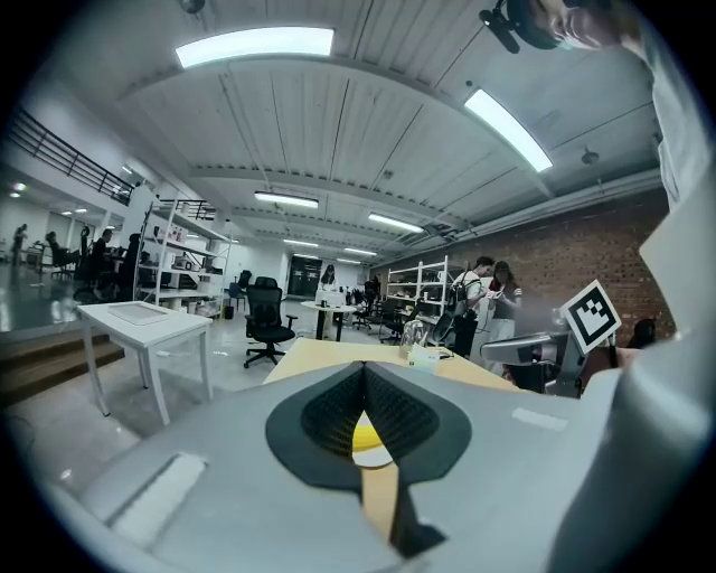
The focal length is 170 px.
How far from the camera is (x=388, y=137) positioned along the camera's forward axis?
1.621 meters

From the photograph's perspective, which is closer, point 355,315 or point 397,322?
point 397,322

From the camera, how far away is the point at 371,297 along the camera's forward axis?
4.813 m

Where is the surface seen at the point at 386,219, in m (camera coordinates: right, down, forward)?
(0.523, -1.184, 3.122)

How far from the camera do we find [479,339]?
7.513ft

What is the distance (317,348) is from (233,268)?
5.410m

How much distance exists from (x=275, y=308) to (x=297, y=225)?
3.047 metres

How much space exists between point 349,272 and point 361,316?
5.281 ft

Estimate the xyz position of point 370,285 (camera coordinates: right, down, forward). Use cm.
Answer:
(33.9, 14.2, 496.8)

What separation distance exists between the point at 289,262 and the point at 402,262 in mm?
3588

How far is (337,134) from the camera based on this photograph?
1655 mm

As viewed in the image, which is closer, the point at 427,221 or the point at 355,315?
the point at 427,221

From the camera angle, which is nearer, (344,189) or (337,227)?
(344,189)

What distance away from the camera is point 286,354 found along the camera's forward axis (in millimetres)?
731

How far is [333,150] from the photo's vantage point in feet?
6.326

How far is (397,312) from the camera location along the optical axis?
3.733 meters

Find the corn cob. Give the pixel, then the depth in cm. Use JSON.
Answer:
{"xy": [366, 431], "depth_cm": 32.8}

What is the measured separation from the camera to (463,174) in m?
1.969
